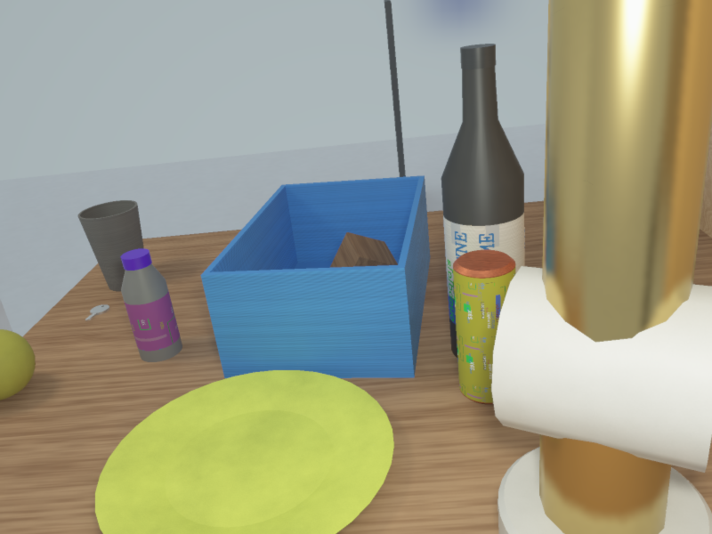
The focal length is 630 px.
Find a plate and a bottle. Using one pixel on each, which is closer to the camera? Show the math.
Plate: pixel (249, 459), depth ≈ 53.4 cm
Bottle: pixel (149, 308), depth ≈ 68.5 cm
Depths: 53.4 < 68.5
Answer: plate
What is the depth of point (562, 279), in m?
0.33
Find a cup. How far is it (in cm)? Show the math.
Pixel: (112, 236)
Edges: (94, 253), (141, 233)
Size in pixels = √((141 - 94)² + (253 - 233)²) = 51 px
Real size ≈ 6.8 cm
Distance from the camera = focal length · real size / size in pixels = 630 · 6.8 / 51 = 84.0 cm
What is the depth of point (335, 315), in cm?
60.9
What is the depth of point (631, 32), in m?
0.27
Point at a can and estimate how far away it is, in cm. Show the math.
Pixel: (479, 317)
Edges: (484, 250), (484, 403)
Size in pixels = 403 - 250 = 153 px
Real size ≈ 13.8 cm
Distance from the camera = focal length · real size / size in pixels = 630 · 13.8 / 153 = 56.8 cm
